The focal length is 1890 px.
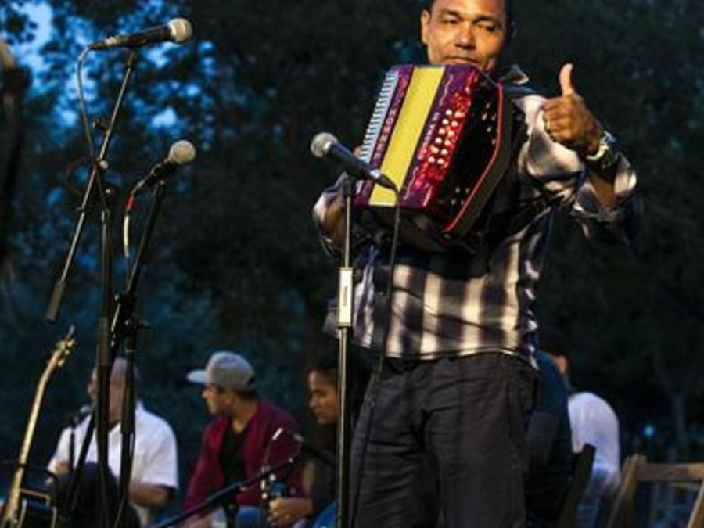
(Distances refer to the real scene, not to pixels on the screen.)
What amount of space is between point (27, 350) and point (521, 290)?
44693 mm

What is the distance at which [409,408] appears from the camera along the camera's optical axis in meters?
4.29

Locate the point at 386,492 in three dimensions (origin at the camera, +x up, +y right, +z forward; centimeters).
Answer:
(-52, 8, 430)

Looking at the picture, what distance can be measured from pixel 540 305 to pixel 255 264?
130 inches

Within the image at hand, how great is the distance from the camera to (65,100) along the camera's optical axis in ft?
73.4

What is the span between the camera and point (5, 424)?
47483 millimetres

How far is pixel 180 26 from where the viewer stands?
5.03 metres

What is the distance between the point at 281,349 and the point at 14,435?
70.0 ft

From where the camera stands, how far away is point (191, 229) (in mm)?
20288

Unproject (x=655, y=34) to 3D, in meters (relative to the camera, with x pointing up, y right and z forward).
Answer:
(2.79, 3.68, 22.85)

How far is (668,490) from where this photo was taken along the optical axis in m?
10.3

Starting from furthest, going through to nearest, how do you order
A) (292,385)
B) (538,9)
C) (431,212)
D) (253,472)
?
(292,385) > (538,9) > (253,472) > (431,212)

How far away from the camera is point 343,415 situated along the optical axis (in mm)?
4168

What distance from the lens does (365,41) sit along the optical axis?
2056cm

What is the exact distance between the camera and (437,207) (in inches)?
164

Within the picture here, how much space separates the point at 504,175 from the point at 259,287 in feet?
55.4

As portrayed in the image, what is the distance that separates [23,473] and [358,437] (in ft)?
10.2

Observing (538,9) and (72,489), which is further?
(538,9)

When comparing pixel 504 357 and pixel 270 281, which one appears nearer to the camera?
pixel 504 357

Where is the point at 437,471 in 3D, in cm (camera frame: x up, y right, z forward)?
(-48, 20, 433)

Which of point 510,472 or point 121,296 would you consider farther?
point 121,296

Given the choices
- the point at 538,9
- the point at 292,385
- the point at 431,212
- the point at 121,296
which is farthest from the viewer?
the point at 292,385

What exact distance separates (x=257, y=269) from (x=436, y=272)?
1666 centimetres
